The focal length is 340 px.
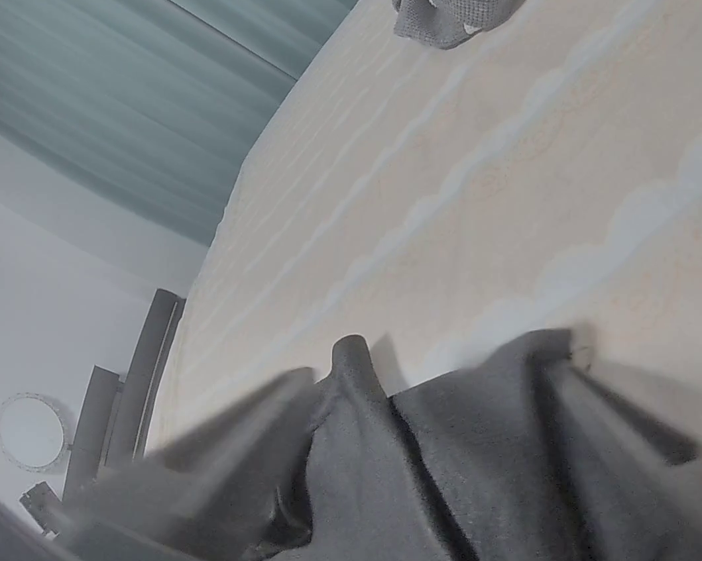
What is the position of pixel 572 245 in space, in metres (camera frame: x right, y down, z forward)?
(0.070, -0.008, 0.095)

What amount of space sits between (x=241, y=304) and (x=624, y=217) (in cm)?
43.6

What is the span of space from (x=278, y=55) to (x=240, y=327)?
4.582 feet

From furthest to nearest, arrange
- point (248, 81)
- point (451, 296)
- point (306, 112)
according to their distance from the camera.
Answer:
point (248, 81), point (306, 112), point (451, 296)

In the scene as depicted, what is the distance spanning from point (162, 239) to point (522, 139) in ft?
8.932

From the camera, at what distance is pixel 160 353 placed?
215.3cm

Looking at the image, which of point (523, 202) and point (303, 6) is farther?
point (303, 6)

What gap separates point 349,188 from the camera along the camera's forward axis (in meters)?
0.268

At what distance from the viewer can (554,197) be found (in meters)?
0.104

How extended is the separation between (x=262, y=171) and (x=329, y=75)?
0.287 m

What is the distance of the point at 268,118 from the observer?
1.618 metres

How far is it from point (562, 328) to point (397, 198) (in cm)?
13.0

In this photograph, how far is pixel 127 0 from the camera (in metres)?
1.102

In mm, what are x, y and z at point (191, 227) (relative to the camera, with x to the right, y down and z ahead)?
(-1174, -343, 2453)

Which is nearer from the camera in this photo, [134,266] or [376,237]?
[376,237]

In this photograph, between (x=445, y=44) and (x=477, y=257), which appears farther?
(x=445, y=44)

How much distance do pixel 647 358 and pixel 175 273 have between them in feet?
8.912

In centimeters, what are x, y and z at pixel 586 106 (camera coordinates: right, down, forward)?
(8.8, -6.2, 9.7)

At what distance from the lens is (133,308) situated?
7.433 feet

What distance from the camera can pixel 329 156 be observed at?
1.137 ft

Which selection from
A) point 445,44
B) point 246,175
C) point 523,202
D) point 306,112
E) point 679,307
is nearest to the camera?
point 679,307

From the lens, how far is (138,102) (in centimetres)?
156.8

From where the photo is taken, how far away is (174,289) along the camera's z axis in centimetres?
240.7
